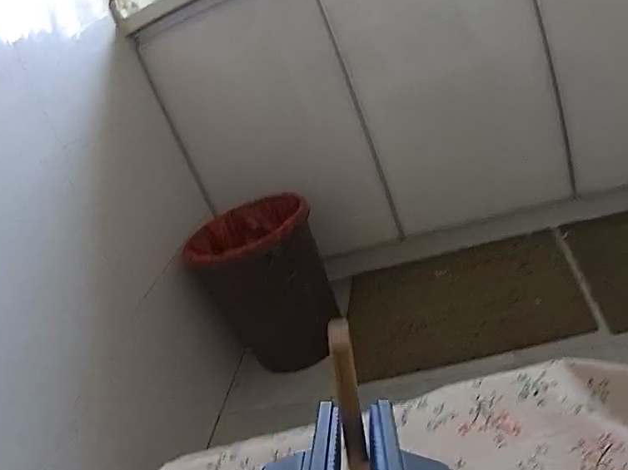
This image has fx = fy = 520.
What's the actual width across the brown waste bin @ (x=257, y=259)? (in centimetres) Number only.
22.0
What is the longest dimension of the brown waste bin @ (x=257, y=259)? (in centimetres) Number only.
36.2
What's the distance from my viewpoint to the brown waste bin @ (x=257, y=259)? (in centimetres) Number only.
88.4
